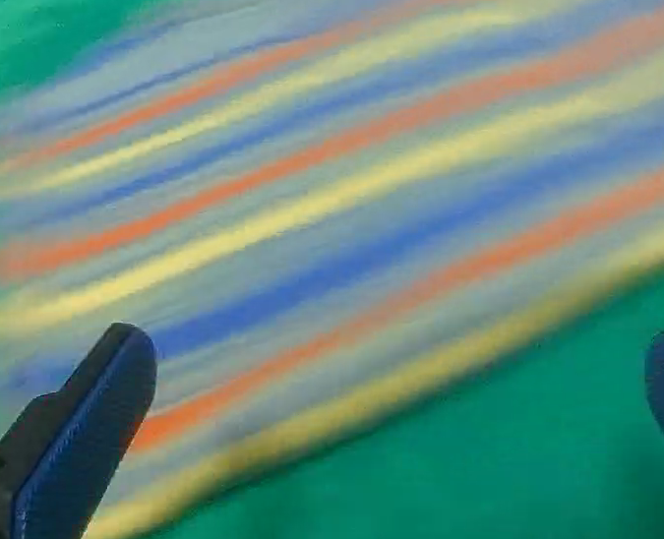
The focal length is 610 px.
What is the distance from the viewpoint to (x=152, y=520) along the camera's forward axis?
6.69 inches

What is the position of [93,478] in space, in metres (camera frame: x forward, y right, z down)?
(0.087, -0.038, 0.034)

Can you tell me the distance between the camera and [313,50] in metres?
0.275

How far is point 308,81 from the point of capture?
0.863 ft

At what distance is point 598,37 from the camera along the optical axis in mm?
252

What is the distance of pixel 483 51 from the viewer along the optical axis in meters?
0.258

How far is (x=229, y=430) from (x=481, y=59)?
19.1 cm

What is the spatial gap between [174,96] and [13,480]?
9.13 inches

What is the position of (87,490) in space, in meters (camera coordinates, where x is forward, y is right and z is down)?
(0.084, -0.038, 0.035)

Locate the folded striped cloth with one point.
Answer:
(403, 179)

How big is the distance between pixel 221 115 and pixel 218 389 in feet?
0.417

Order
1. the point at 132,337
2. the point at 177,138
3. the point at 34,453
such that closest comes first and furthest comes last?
1. the point at 34,453
2. the point at 132,337
3. the point at 177,138

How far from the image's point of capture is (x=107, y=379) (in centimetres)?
9.4

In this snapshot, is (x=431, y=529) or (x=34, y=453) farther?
(x=431, y=529)

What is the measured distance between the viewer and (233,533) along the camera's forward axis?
16.7 cm

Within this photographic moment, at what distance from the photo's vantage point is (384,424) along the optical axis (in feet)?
0.589

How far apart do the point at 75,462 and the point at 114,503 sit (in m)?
0.106

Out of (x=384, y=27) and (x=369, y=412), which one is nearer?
(x=369, y=412)
